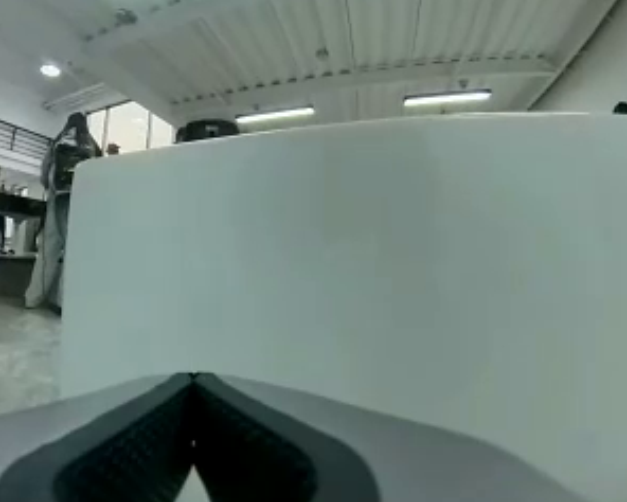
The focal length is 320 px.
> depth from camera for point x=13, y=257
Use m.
1.86
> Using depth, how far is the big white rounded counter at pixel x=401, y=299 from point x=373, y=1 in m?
3.62
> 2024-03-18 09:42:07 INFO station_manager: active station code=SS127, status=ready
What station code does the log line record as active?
The active station code is SS127.
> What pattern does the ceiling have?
The ceiling has a pattern of parallel ridges or grooves.
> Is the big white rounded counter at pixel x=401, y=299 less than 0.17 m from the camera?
no
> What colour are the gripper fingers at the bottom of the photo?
The gripper fingers are black.
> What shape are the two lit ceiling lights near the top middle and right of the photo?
They are long, thin strips.
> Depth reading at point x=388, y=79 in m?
4.09
